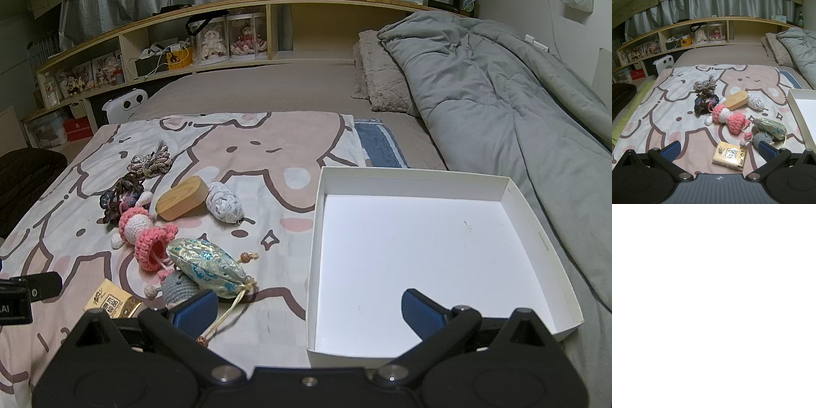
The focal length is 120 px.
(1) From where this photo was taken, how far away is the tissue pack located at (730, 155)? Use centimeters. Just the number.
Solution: 24.1
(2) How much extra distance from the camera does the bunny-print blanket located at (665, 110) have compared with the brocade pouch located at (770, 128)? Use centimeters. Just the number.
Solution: 16.1
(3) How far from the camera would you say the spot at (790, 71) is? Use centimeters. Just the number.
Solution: 66.2
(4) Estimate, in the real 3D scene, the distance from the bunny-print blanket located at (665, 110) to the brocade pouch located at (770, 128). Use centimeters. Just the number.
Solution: 35.8
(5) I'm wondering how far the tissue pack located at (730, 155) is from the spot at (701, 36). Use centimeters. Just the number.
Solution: 120.6
